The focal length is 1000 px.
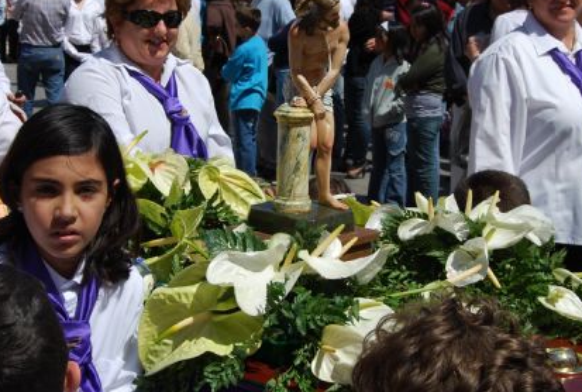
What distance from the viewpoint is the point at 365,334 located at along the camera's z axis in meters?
2.06

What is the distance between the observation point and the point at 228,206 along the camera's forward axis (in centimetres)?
278

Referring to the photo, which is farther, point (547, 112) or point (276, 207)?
point (547, 112)

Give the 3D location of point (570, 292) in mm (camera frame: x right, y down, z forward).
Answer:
(683, 236, 2493)

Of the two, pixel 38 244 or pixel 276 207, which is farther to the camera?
pixel 276 207

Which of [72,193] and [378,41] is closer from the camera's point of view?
[72,193]

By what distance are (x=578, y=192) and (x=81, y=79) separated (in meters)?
1.73

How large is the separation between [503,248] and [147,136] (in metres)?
1.22

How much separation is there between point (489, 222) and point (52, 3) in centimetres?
958

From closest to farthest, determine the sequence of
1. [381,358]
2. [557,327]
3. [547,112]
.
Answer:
1. [381,358]
2. [557,327]
3. [547,112]

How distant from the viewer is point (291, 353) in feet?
7.18

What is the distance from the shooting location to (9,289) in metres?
1.65

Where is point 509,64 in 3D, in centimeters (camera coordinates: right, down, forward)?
(75, -45, 344)

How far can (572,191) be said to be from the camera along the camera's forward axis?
3.51 metres

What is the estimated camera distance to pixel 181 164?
2782 mm

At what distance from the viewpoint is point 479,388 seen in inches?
59.9

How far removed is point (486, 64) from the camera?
351 cm

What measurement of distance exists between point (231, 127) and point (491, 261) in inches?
254

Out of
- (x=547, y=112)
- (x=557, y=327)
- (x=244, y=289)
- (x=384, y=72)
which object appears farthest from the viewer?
(x=384, y=72)

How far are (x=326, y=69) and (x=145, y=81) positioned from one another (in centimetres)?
109

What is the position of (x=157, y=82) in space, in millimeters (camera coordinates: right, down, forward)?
(-448, -380, 3339)

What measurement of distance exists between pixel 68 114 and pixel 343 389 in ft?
2.79

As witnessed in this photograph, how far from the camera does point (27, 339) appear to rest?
1.60 m
